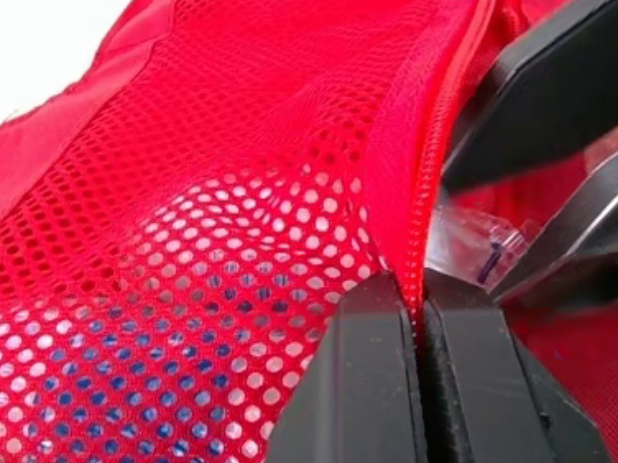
So is pixel (68, 263) further from the camera than 30 cm, would you say? (Y/N)
Answer: N
How long would a straight line from pixel (68, 263) to pixel (497, 184) be? A rough figure will do.
Answer: approximately 9 cm
If you stretched a string from pixel (216, 432) straight to pixel (329, 137), how long would it be? A rough figure will do.
Answer: approximately 6 cm
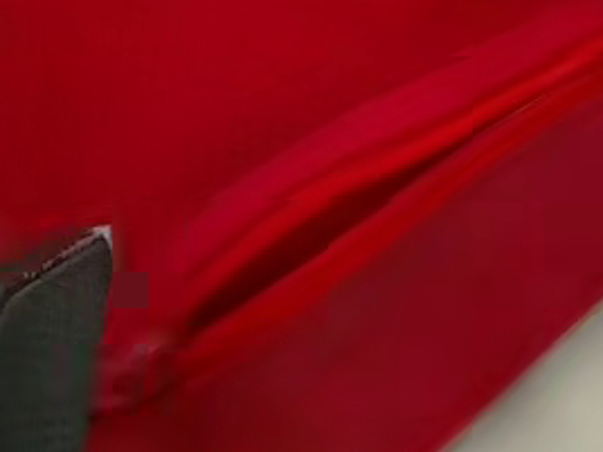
So is pixel (57, 374) further from the camera than 5 cm, would you say? (Y/N)
Answer: Y
How long would a straight line from pixel (523, 369) to pixel (561, 358) be? A rough figure will do.
Answer: approximately 1 cm
If you stretched a string from pixel (406, 149) straight to pixel (57, 374), how long would it be? A rough figure will do.
Answer: approximately 8 cm
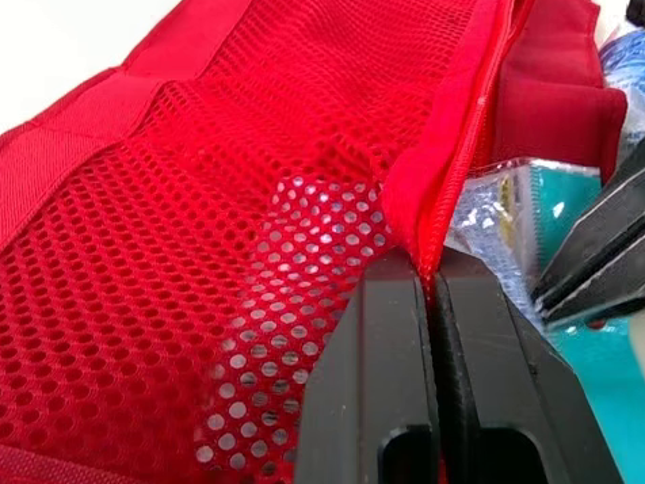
So is pixel (251, 174) further from the camera than 20 cm, would you say? (Y/N)
Answer: N
How long would a straight line from pixel (313, 8) to pixel (251, 464) be? A rough figure will do.
Answer: approximately 14 cm
If you stretched a string from pixel (165, 293) straight to pixel (144, 342), how long would it be? A rough figure will do.
Answer: approximately 1 cm
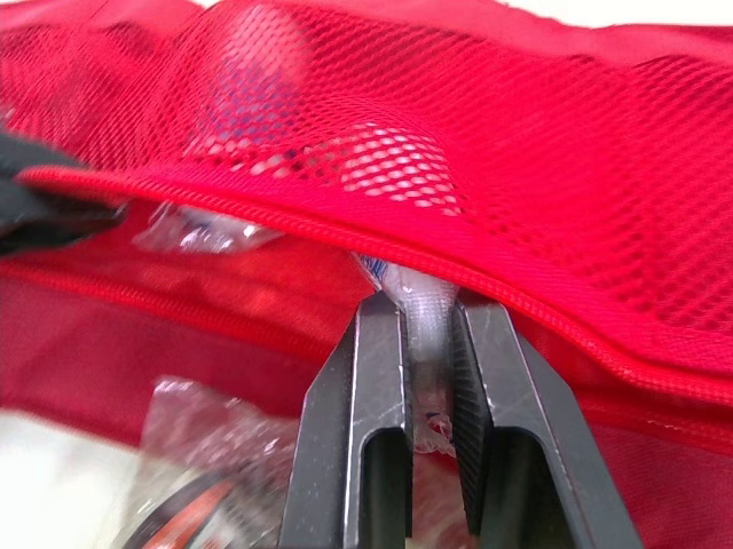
So is pixel (511, 288) further from the camera than 3.8 cm, would you say? (Y/N)
Answer: Y
How long would a straight line from pixel (471, 335) to pixel (535, 259) be? A rough figure will do.
Answer: approximately 3 cm
If you stretched a string from pixel (111, 350) straight to pixel (375, 90), how long would it be? A rough figure will do.
Answer: approximately 11 cm
